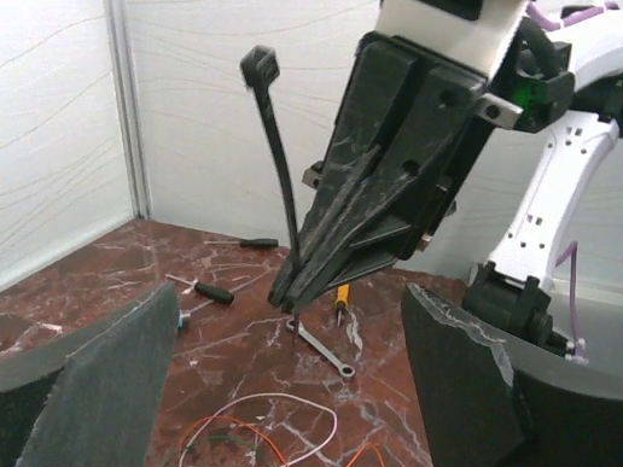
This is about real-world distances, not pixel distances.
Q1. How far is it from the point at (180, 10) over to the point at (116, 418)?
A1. Around 35.3 in.

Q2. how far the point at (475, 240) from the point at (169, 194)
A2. Around 25.3 in.

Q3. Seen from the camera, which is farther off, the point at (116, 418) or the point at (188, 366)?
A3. The point at (188, 366).

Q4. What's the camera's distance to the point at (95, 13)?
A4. Around 33.7 in.

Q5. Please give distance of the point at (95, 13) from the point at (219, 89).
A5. Around 10.5 in.

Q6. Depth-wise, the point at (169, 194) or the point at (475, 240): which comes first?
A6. The point at (475, 240).

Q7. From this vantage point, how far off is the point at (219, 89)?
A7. Around 35.0 in.

